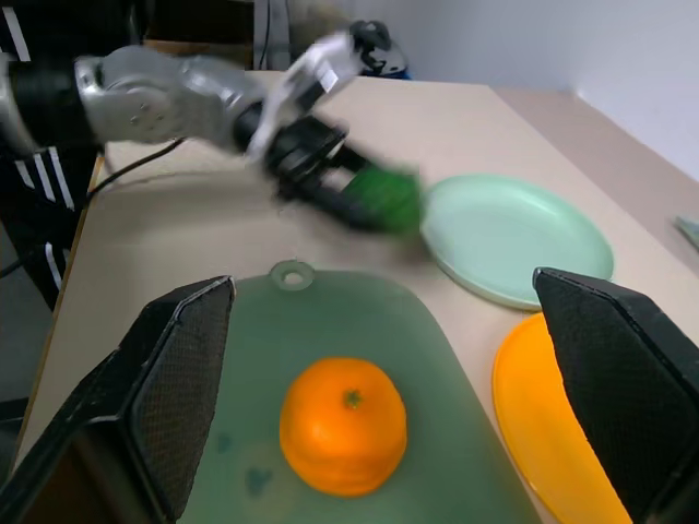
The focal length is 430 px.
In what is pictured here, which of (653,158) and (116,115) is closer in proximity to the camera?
(116,115)

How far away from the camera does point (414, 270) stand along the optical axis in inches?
15.31

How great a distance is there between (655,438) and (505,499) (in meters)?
0.23

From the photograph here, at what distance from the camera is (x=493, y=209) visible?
47.6 cm

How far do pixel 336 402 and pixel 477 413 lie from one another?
0.12 metres

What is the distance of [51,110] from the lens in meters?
0.28

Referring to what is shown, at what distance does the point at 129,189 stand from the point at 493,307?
35.3 centimetres

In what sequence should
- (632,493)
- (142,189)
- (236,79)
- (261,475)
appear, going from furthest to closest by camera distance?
1. (142,189)
2. (236,79)
3. (261,475)
4. (632,493)

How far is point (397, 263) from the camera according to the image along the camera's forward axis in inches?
15.38

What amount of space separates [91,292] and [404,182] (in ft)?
0.81

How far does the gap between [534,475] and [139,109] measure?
13.84 inches

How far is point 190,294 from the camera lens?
7.9 centimetres

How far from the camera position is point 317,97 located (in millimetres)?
300

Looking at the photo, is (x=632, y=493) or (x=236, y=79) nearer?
(x=632, y=493)

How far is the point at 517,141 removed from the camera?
62.5cm

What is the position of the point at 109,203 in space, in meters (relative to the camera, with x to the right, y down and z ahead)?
(-0.215, -0.053, 0.393)

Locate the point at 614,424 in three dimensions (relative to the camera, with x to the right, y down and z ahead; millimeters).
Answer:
(46, 28, 73)

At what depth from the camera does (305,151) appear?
0.993 ft

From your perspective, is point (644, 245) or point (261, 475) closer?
point (261, 475)

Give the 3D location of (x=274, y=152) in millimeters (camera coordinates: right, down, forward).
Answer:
(-49, -78, 306)

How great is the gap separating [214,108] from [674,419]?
0.32 metres

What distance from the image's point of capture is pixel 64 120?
28.7 cm

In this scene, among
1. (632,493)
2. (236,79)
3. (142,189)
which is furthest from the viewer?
(142,189)
